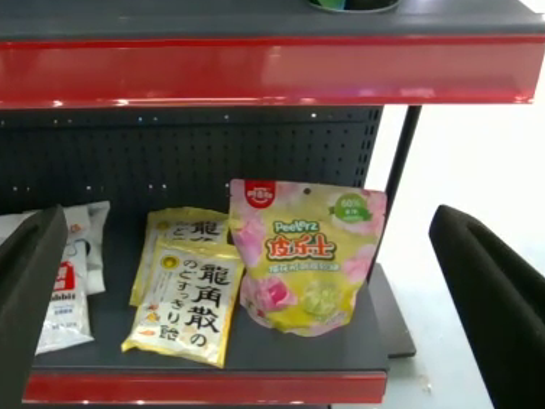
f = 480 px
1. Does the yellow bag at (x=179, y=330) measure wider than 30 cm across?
No
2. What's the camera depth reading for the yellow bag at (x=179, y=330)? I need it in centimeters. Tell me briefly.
Along the camera's viewing axis, the yellow bag at (x=179, y=330) is 60.0 cm out.
